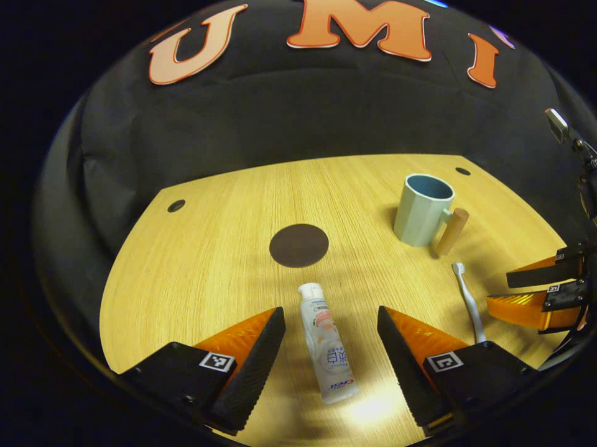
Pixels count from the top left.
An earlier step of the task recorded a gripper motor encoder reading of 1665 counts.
Is distance camera to the black cloth wall at pixel 306,105 smaller than 30 centimetres? Return a boolean. false
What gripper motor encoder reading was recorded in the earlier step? 1665 counts
Check whether the distance from the camera to the wooden desktop at pixel 220,248 is below 15 centimetres. Return a boolean. false
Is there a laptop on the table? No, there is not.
If you measured from the camera, would the point at pixel 299,245 or the toothbrush at pixel 469,298 be closer? Of the toothbrush at pixel 469,298 and the point at pixel 299,245, the one nearer the lens is the toothbrush.
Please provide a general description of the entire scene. A light wooden table stands before a black cloth backdrop bearing large orange letters. On the table are a white tube, a pale blue-green mug, a toothbrush and a dark disc. Black and orange gripper fingers are visible in the foreground, and another gripper appears at the right.
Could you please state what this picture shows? The picture shows a gripper's view of a wooden table holding a white tube, a mug and a toothbrush in front of a black backdrop.
